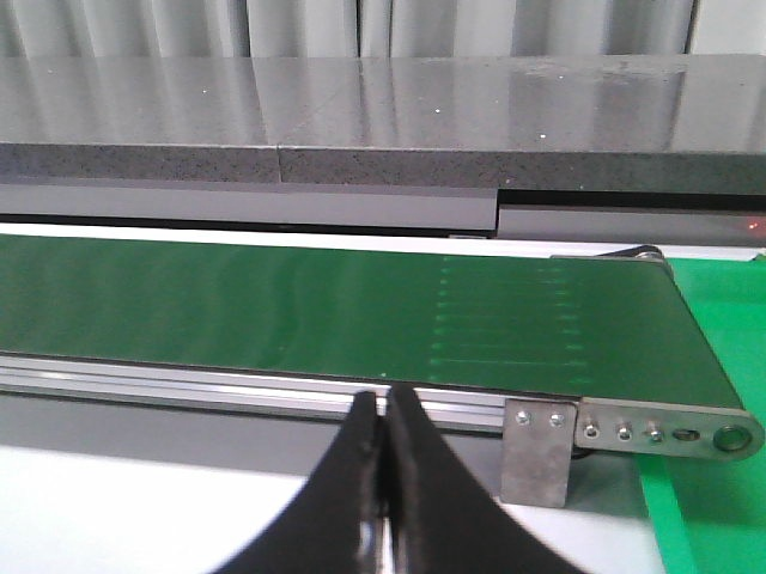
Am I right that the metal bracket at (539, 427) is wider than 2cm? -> Yes
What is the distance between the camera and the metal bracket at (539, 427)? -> The metal bracket at (539, 427) sits about 0.293m away.
